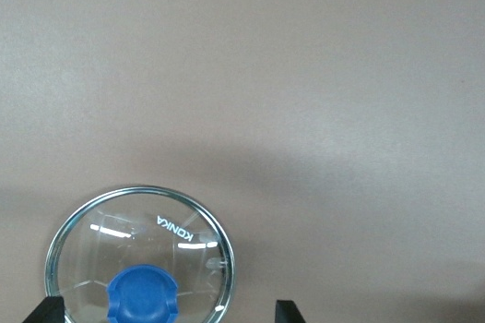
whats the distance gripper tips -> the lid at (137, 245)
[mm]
171 mm
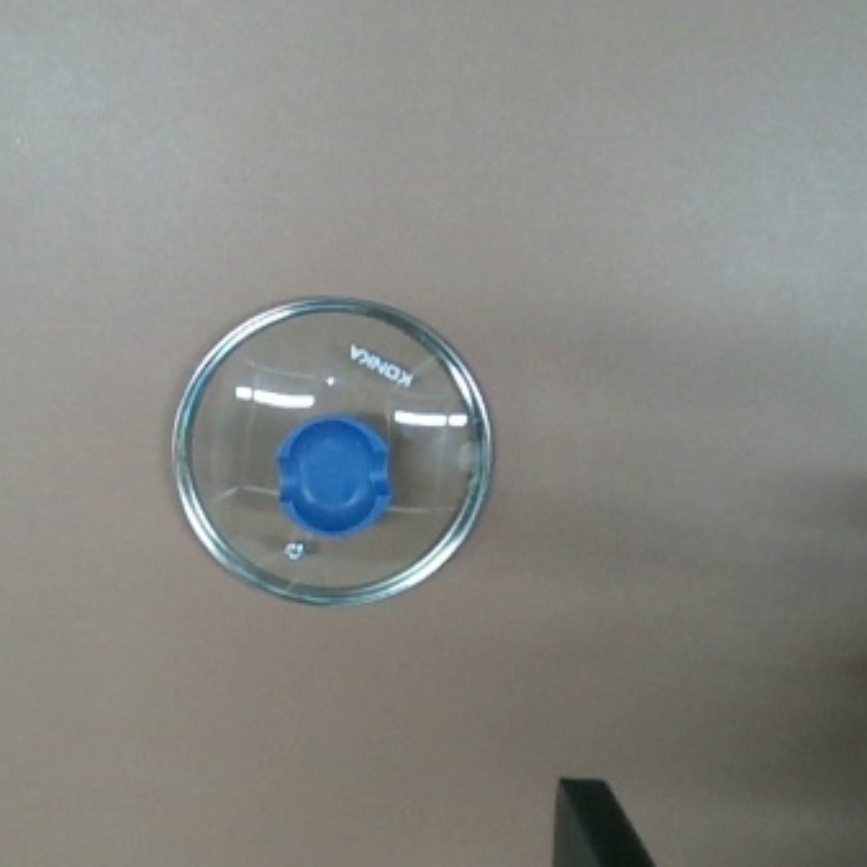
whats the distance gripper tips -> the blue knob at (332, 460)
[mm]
339 mm
